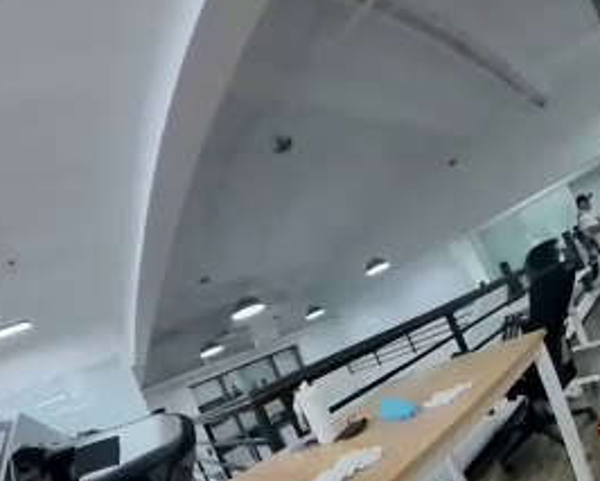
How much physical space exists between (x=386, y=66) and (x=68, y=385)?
19.178 feet

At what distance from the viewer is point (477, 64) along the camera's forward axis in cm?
364.3

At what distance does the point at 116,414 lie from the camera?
4.527 meters

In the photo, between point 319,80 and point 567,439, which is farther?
point 319,80

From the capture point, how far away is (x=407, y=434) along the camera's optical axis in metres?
0.716

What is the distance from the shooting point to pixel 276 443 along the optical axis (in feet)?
4.465

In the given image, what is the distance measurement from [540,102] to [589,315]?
360.2 centimetres

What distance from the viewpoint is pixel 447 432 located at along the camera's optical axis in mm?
623

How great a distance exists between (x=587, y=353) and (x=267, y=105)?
3903mm

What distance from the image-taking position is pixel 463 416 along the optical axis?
66.7cm

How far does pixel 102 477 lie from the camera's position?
161 millimetres

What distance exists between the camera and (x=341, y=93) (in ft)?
11.935

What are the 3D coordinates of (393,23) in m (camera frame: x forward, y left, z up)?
(2.979, -0.768, 2.057)

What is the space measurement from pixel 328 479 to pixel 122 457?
63.3 cm

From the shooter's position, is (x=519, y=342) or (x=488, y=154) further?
(x=488, y=154)

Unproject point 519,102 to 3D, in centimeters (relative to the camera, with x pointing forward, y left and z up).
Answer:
(477.2, -337.5, 241.0)

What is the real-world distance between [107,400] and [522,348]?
18.205ft

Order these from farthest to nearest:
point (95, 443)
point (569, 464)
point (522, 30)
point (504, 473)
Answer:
point (522, 30) > point (504, 473) > point (569, 464) > point (95, 443)

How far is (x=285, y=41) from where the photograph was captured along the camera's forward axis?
2861 millimetres

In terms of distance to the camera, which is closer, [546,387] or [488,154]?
[546,387]

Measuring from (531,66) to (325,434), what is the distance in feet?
17.264

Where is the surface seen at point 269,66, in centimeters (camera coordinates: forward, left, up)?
(304.8, 30.4, 154.1)

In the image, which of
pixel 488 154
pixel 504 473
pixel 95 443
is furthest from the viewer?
pixel 488 154
